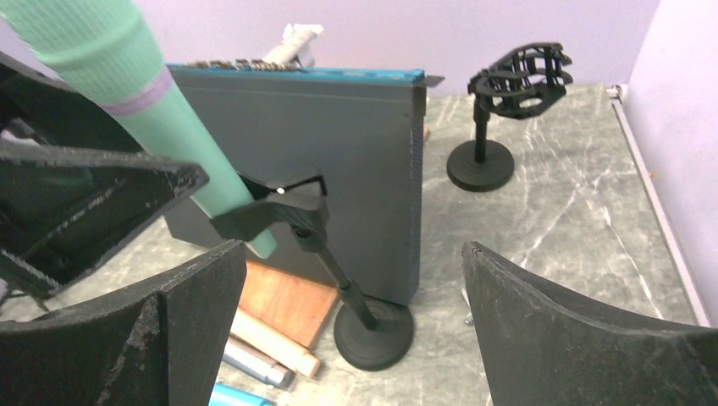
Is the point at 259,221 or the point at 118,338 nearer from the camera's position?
the point at 118,338

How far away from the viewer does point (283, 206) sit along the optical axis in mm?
247

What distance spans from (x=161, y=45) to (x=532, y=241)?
80.9 cm

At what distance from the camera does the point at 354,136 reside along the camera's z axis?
38.8cm

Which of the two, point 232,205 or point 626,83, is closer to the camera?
point 232,205

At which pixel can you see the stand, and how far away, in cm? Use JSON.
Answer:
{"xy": [364, 314], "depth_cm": 44.6}

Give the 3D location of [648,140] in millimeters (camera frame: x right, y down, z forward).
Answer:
(469, -100, 601)

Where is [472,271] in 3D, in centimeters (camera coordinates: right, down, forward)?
(3.9, 2.5, 13.3)

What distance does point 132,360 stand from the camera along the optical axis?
3.10 inches

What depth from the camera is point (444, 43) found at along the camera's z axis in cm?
67.2

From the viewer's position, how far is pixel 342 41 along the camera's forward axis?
698 mm

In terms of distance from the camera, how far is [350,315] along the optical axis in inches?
19.88

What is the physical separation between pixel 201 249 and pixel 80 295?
0.776ft

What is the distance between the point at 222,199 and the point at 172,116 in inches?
2.62

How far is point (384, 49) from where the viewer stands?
2.298 ft

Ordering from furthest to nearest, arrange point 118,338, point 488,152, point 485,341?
1. point 488,152
2. point 485,341
3. point 118,338

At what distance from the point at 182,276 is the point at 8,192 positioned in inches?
4.00

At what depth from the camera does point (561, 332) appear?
0.236 ft
